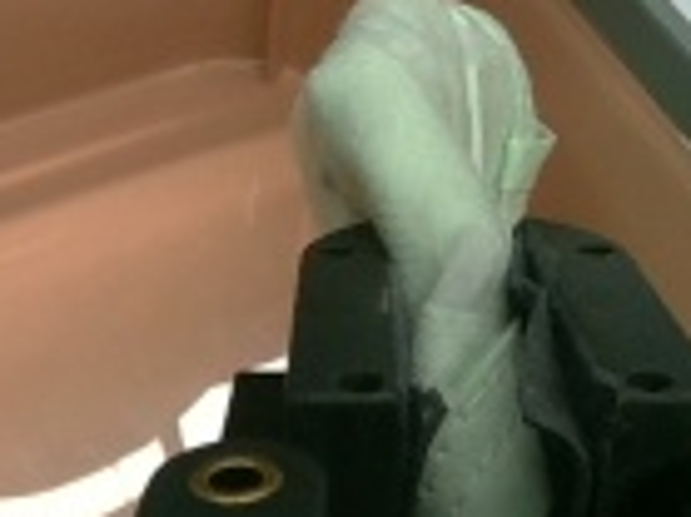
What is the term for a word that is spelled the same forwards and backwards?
Such a word is called a palindrome.
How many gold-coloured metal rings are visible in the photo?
One
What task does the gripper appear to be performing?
Grasping a soft, pale green item
Quick one: depth of the point at x=7, y=439, in cm? Digits only.
21
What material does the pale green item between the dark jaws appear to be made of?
Soft fabric or similar sheet material
Could you estimate how far the pale cloth located at x=434, y=206 is from the camera, in cm? Digits only.
10
